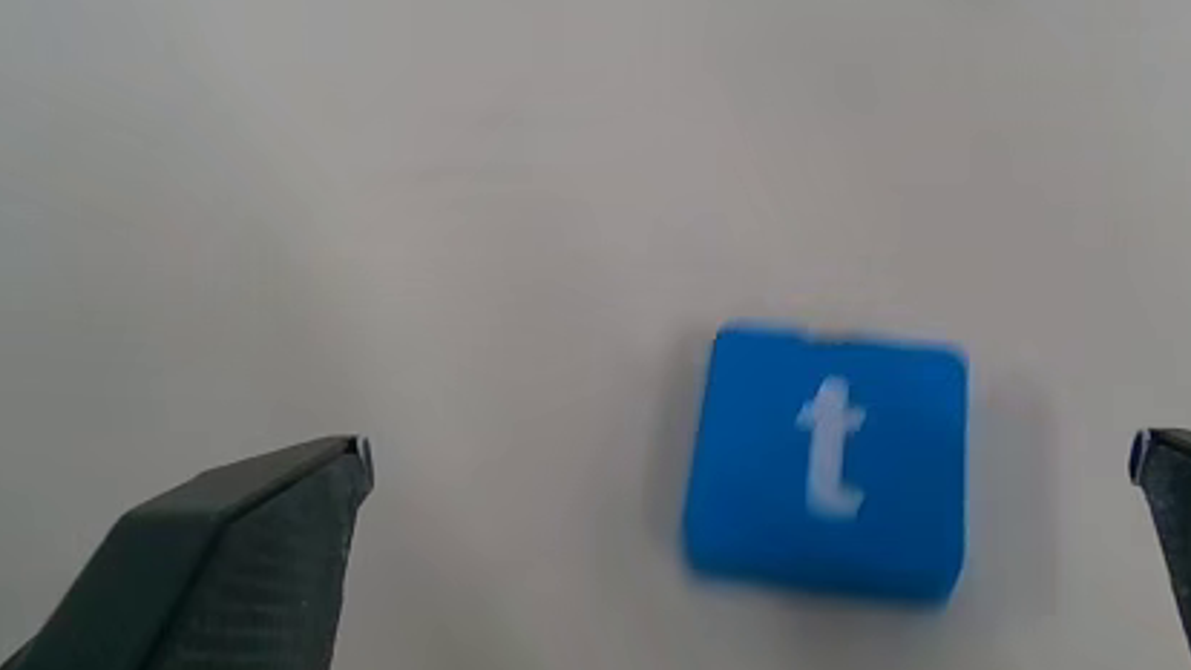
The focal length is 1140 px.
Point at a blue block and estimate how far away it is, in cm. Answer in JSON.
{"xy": [827, 464], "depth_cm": 13.6}
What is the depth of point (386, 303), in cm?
16.5
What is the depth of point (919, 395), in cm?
14.0
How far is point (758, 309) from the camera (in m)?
0.16
